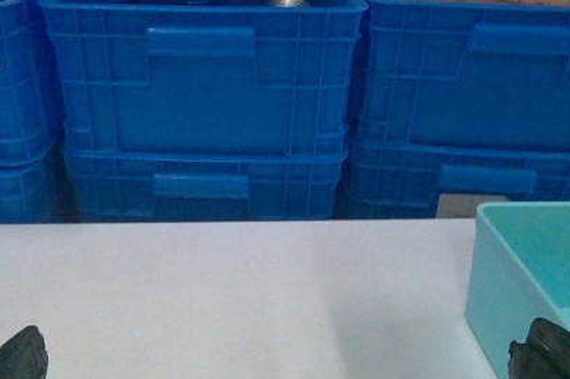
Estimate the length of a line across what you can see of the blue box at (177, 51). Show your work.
Physical span ≈ 28.9 cm
Edges: (55, 50), (351, 53)
Span in the image = √((351 - 55)² + (53 - 50)²) = 296 px
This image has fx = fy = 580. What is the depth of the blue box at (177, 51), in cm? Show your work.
Distance from the camera = focal length · physical span / span in the image = 580 · 28.9 / 296 = 56.6 cm
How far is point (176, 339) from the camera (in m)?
0.452
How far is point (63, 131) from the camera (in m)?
0.630
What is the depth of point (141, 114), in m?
0.594
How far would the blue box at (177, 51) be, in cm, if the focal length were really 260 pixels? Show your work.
Distance from the camera = focal length · physical span / span in the image = 260 · 28.9 / 296 = 25.4 cm
